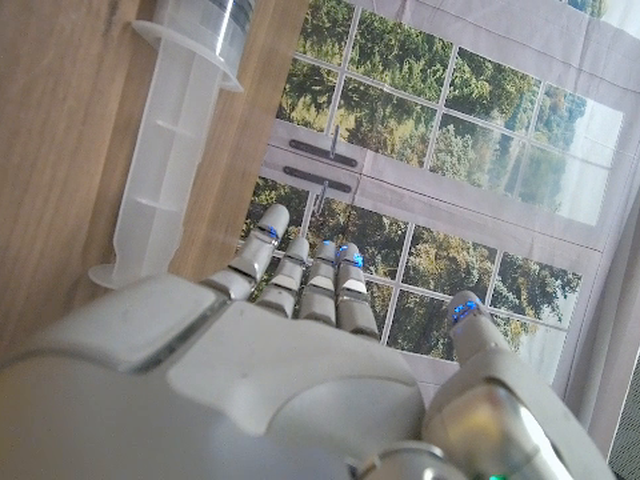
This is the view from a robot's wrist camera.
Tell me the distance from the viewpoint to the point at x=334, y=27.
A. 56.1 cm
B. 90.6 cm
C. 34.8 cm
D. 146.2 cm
A
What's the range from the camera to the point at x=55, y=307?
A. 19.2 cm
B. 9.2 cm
A
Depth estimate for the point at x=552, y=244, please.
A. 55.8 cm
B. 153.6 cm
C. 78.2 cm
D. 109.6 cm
A
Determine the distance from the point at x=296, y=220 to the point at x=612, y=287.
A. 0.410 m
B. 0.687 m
B
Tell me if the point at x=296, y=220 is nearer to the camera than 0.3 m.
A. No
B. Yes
A
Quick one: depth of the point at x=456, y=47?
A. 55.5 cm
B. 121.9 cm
A
